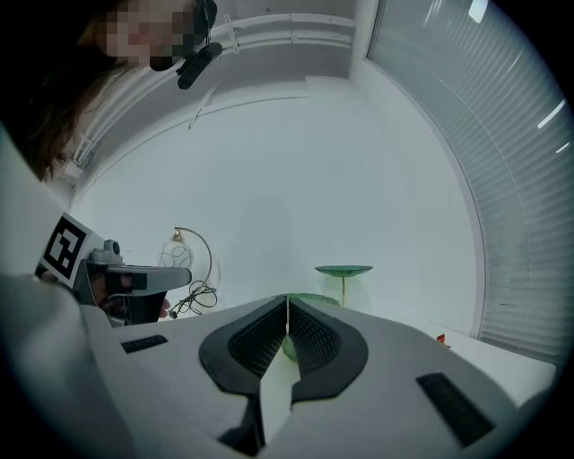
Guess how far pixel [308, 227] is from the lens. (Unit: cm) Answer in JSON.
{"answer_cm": 54.1}
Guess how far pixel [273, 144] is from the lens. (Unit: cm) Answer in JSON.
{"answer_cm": 64.1}
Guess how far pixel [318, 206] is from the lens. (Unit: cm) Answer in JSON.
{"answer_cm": 55.6}
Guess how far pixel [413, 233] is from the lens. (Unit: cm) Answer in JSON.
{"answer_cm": 50.0}
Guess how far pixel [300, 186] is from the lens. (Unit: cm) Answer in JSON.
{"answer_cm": 58.1}
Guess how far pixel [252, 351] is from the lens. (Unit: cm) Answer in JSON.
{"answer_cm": 6.1}
